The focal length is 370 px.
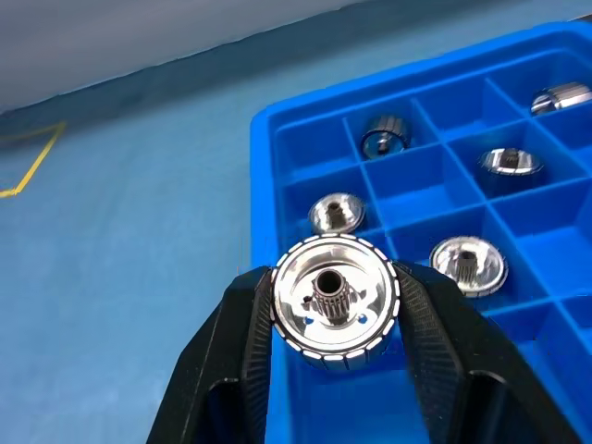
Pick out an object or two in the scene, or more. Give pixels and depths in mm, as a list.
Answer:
- metal roller [335, 310]: 97 mm

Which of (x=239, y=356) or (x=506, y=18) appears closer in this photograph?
(x=239, y=356)

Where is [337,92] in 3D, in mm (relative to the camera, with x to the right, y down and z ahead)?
(27, -89, 244)

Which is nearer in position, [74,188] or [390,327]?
[390,327]

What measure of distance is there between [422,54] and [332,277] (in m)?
0.34

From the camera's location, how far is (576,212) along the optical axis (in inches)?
7.27

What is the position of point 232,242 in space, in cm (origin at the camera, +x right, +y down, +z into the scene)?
(-4.4, 1.2, 25.1)

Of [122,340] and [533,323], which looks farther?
[122,340]

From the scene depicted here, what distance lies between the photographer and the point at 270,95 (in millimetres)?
375

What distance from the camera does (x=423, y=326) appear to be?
0.08 meters

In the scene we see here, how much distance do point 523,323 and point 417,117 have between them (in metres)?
0.15

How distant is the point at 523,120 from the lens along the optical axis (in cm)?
20.8

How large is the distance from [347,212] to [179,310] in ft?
0.39

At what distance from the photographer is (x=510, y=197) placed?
6.92 inches

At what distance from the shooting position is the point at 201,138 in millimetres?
351

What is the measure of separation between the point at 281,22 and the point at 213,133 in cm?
23.4

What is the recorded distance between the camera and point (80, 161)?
382 millimetres

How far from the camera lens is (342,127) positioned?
0.25m
